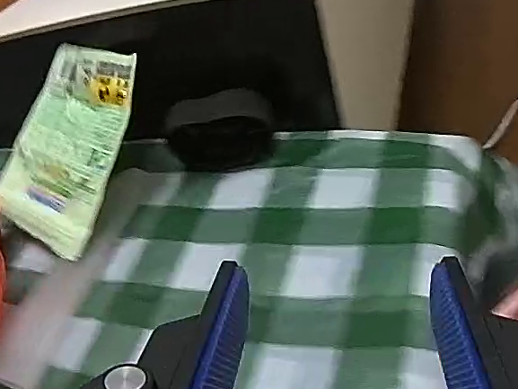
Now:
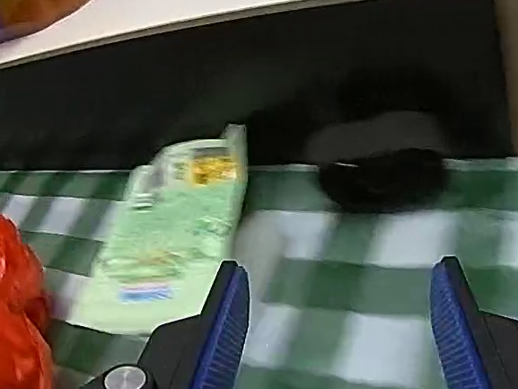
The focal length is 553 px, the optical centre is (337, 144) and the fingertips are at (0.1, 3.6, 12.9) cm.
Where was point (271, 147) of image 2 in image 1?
[142, 126]
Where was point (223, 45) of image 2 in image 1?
[112, 40]
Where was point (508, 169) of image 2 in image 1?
[324, 138]
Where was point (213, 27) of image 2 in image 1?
[103, 22]
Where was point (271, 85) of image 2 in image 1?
[147, 73]
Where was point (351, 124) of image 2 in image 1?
[197, 99]
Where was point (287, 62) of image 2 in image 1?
[160, 53]
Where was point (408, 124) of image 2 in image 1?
[242, 99]
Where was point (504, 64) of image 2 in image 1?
[326, 54]
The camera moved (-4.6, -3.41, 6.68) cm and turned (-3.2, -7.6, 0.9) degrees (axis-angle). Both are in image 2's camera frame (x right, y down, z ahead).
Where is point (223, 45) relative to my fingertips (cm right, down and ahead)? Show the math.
Same point in image 1: (112, 40)
Lens distortion: too large to triangulate
Depth by eye ≈ 27.2 cm
Right of the camera ≈ -5.8 cm
Down from the camera ≈ -5.0 cm
From the fingertips = (right, down, depth) − fingertips = (-5.8, -5.0, 27.2) − (0.1, 3.6, 12.9) = (-5.9, -8.6, 14.3) cm
Would closing now pinch that exact spot? no
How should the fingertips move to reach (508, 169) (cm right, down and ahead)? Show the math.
Same point in image 1: (324, 138)
Lens distortion: small
Without the rotation = (324, 138) rotated by (3.2, 7.6, -0.9) degrees = (397, 107)
Shift in x = 397 − 508 = -111 px
Pixels from centre = 397 − 337 = 60 px
Depth = (focal length × move right − pixels from centre × move ahead) ÷ shift = (553 × (-4.6) − 60 × 6.68) ÷ (-111) = (-2543.8 − 400.8) ÷ (-111) = -2944.6 ÷ (-111) = 26.5 cm
Right of the camera ≈ 8.5 cm
Down from the camera ≈ 1.2 cm
From the fingertips = (right, down, depth) − fingertips = (8.5, 1.2, 26.5) − (0.1, 3.6, 12.9) = (8.4, -2.4, 13.6) cm
Would closing now pinch that exact spot? no
